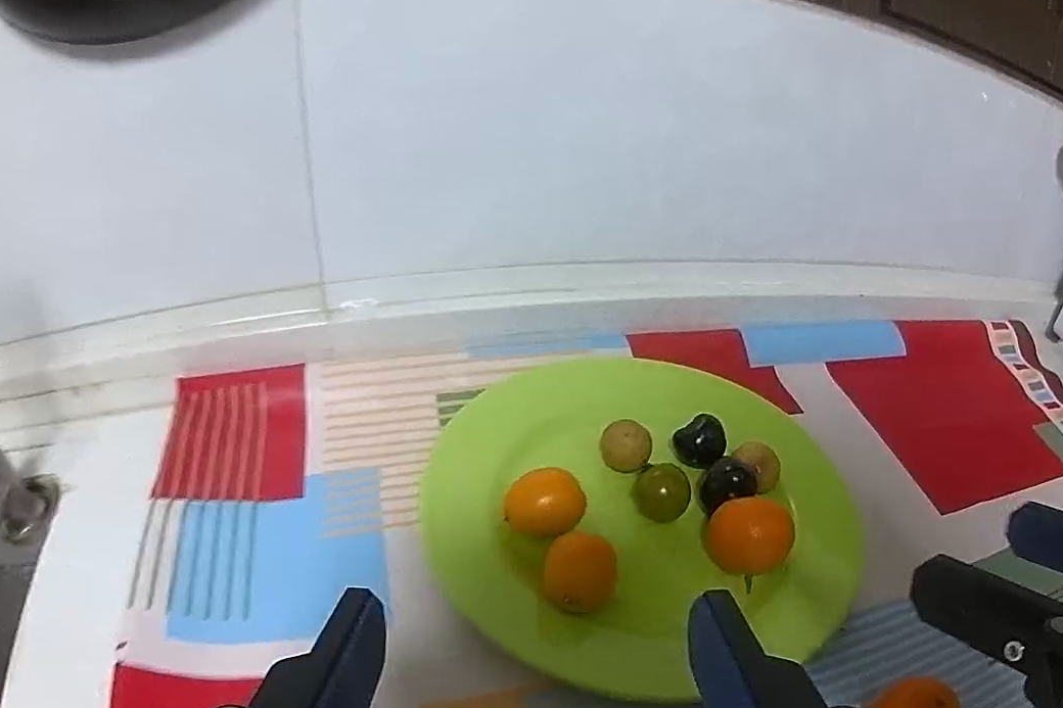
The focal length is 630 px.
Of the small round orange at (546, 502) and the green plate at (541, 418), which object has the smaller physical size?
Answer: The small round orange.
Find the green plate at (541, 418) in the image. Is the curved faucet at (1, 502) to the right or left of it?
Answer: Left.
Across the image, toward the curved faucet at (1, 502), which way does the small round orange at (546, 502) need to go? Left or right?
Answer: Left.
